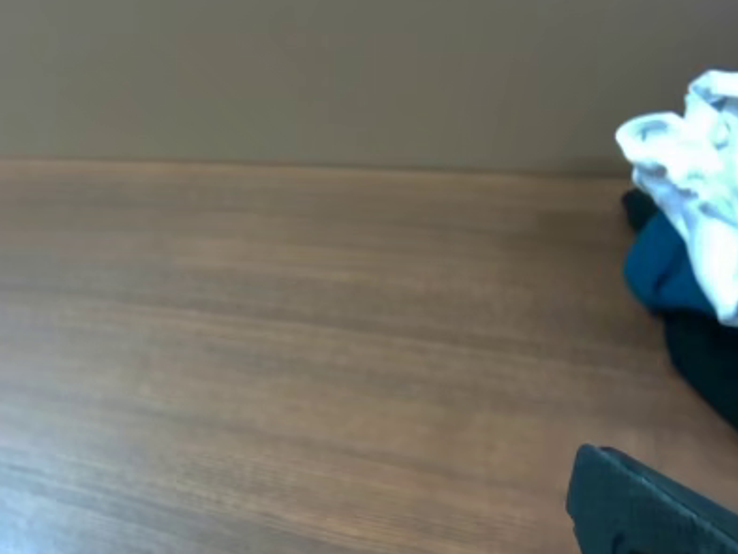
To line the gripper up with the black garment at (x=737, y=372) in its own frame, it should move 24 centimeters right and 12 centimeters down.
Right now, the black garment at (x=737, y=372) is 33 centimeters from the gripper tips.
